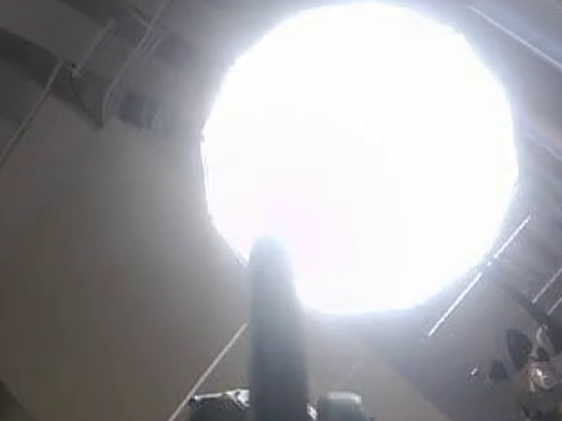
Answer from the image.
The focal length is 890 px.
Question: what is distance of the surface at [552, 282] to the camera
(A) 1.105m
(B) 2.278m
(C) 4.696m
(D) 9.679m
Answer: (C) 4.696m

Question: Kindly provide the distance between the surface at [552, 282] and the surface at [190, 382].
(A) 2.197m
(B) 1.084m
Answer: (A) 2.197m

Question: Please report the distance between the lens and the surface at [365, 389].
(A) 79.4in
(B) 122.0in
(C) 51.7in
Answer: (B) 122.0in

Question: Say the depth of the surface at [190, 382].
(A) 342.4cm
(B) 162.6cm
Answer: (A) 342.4cm

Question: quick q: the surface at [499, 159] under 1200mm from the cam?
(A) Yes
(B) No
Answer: (B) No

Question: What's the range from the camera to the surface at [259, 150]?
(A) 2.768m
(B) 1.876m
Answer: (A) 2.768m

